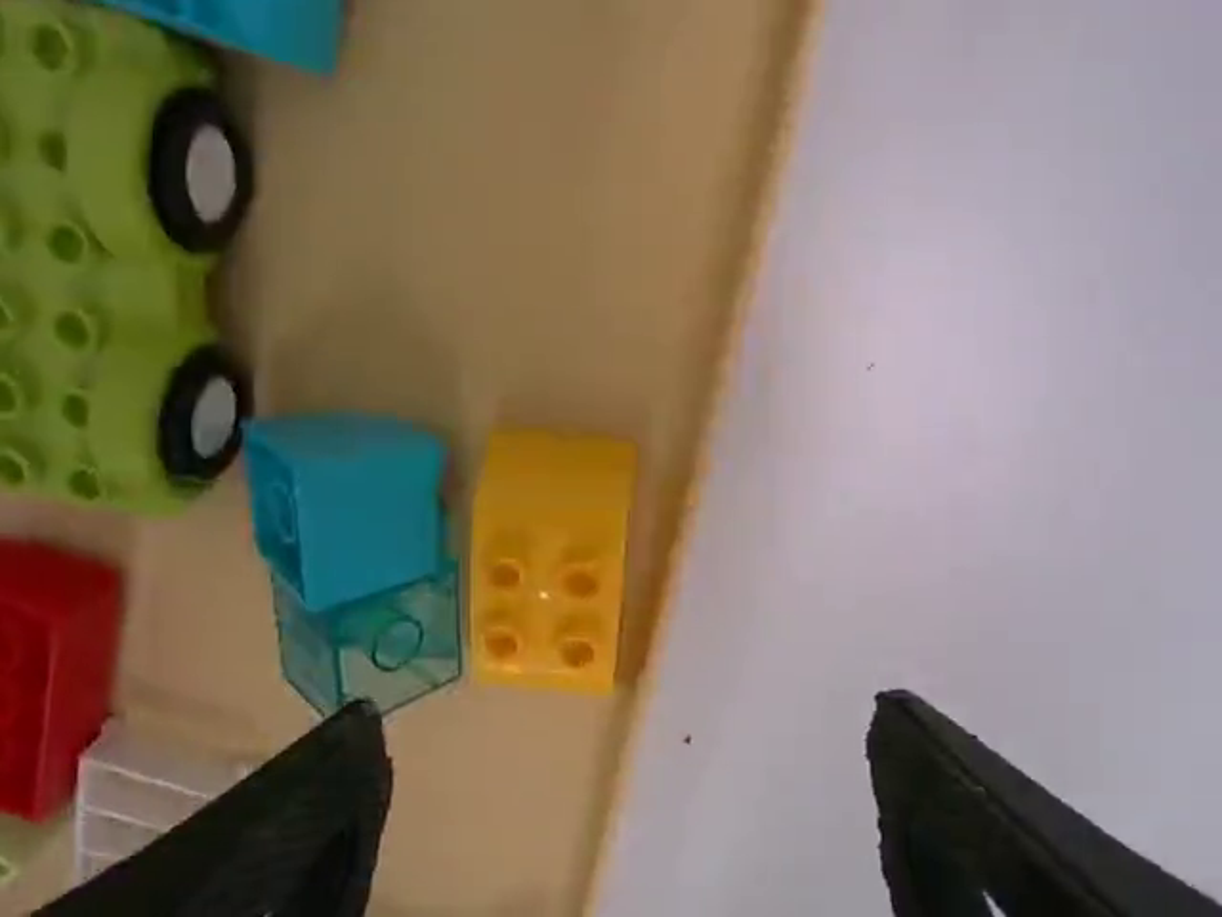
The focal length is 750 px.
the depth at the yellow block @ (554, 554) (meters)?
0.155m
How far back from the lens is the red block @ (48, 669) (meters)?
0.174m
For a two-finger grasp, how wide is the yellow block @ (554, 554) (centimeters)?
3.2cm
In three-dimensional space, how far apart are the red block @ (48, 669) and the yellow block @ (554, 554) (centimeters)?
12.6cm
